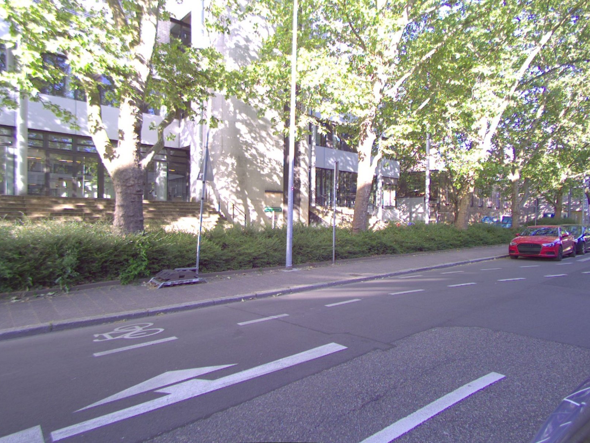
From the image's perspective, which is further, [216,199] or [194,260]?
[216,199]

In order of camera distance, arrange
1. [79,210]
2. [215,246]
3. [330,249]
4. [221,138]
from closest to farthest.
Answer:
[215,246], [330,249], [79,210], [221,138]

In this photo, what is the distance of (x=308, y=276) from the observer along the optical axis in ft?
31.4

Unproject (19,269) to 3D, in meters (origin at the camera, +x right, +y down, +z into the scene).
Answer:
(-5.02, 0.84, 6.49)

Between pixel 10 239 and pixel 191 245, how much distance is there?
3660mm

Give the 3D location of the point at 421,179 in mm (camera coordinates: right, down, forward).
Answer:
(14927, -4745, 43922)

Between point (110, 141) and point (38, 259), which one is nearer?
point (38, 259)

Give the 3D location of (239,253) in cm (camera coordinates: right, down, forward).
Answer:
(-154, 86, 1004)

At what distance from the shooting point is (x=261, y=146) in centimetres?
1998

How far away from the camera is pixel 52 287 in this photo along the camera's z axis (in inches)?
267

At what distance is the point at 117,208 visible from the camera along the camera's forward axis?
27.5 ft

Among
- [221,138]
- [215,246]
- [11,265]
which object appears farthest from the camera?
[221,138]

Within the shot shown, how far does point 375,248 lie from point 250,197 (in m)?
8.22

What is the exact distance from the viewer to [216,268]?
30.5 feet

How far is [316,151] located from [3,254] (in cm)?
2497

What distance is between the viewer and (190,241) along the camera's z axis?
9.46 metres

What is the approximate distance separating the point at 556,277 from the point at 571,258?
6652 mm

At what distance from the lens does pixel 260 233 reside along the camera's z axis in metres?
11.5

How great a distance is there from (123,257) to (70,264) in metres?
0.99

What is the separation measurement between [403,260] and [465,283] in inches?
172

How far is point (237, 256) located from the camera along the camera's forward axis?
32.4 ft

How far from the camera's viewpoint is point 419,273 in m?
10.9

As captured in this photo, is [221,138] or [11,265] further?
[221,138]
